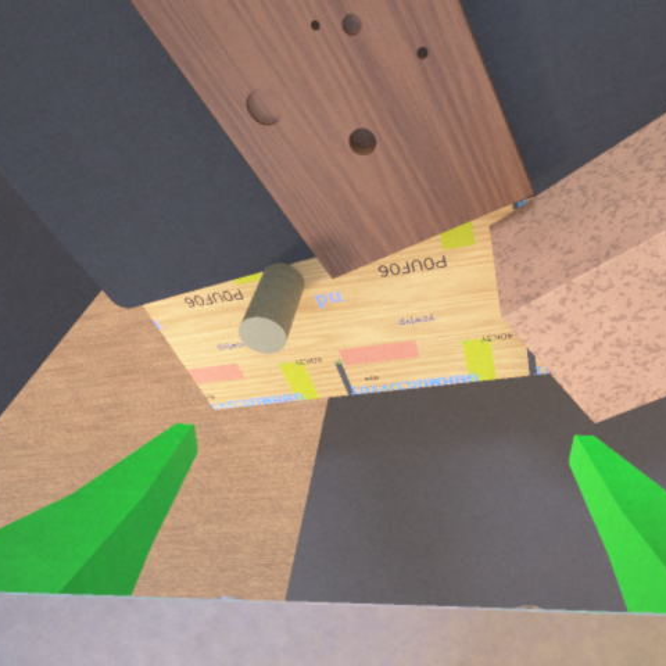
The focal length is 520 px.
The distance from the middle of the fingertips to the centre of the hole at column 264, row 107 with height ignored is 8.6 centimetres.
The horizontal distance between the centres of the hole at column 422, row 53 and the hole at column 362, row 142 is 5.7 centimetres.
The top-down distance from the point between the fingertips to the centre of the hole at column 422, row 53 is 2.3 centimetres.
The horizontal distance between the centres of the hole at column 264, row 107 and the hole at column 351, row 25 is 6.5 centimetres.
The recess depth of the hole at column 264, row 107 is 0.3 centimetres.
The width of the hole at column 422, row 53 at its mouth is 0.6 centimetres.
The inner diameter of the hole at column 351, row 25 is 1.0 centimetres.
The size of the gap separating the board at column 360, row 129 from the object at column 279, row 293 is 2.8 centimetres.
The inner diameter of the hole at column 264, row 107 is 2.0 centimetres.
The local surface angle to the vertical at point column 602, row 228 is 0 deg.
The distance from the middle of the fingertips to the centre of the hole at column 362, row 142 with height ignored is 3.9 centimetres.
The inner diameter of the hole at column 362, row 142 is 1.6 centimetres.
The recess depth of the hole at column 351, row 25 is 0.5 centimetres.
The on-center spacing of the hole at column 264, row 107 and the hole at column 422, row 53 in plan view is 9.1 centimetres.
